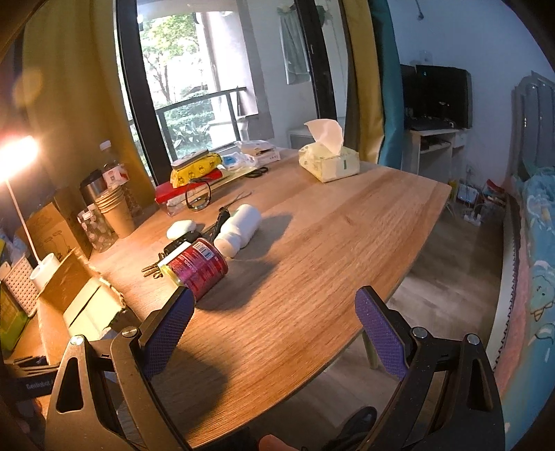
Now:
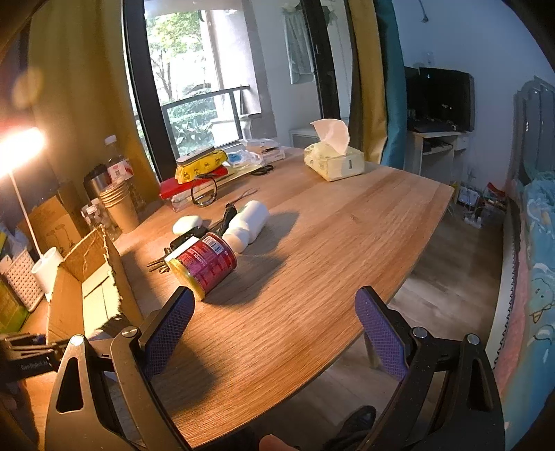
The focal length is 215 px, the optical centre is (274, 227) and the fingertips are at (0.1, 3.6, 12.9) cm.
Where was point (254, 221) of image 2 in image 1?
[245, 225]
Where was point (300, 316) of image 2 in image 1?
[291, 321]
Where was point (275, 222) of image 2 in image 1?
[268, 226]
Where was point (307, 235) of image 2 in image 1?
[300, 237]
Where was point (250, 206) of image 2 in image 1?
[241, 210]
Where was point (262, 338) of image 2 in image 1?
[253, 344]
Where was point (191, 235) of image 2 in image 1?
[184, 240]
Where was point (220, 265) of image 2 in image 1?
[210, 271]
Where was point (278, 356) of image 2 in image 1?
[269, 362]
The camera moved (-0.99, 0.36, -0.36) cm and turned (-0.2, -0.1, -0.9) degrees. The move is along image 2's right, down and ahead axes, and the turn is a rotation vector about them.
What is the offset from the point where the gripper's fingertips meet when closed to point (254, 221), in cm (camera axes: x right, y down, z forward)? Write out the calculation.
Match in image 1: (245, 225)
Lens distortion: small
Corrected for the turn = (245, 225) rotated by (0.2, 0.1, 0.9) degrees = (245, 224)
Parallax in x = 245 - 254 = -9 px, too small to triangulate
Estimated depth: about 29.1 cm
Right of the camera = (x - centre x) * depth / focal length = (254 - 274) * 29.1 / 215 = -2.7 cm
Down from the camera = (y - centre y) * depth / focal length = (221 - 227) * 29.1 / 215 = -0.8 cm
From the fingertips = (right, down, depth) - fingertips = (-2.7, -0.8, 29.1) - (0.1, 3.6, 12.9) = (-2.8, -4.4, 16.2) cm
Is that point where the fingertips would close? no
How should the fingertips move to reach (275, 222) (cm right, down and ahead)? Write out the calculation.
Match in image 1: (268, 226)
Lens distortion: small
Corrected for the turn = (268, 226) rotated by (0.2, 0.1, 0.9) degrees = (268, 225)
Parallax in x = 268 - 275 = -7 px, too small to triangulate
Estimated depth: about 33.5 cm
Right of the camera = (x - centre x) * depth / focal length = (275 - 274) * 33.5 / 215 = 0.2 cm
Down from the camera = (y - centre y) * depth / focal length = (222 - 227) * 33.5 / 215 = -0.8 cm
From the fingertips = (right, down, depth) - fingertips = (0.2, -0.8, 33.5) - (0.1, 3.6, 12.9) = (0.1, -4.4, 20.6) cm
Is that point where the fingertips would close? no
